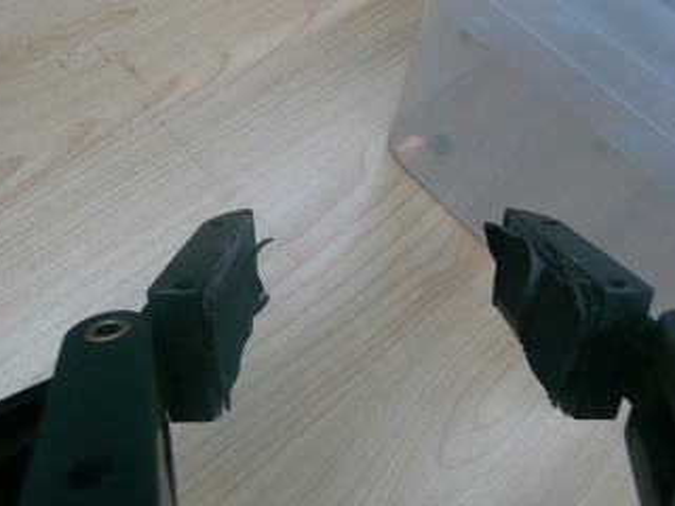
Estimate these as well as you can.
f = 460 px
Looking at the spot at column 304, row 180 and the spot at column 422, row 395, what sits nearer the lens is the spot at column 422, row 395.
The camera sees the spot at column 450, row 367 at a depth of 19cm.
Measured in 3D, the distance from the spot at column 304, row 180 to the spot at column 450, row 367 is 11cm.
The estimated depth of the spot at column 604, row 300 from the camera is 7cm.
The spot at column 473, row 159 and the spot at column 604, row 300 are 13cm apart.
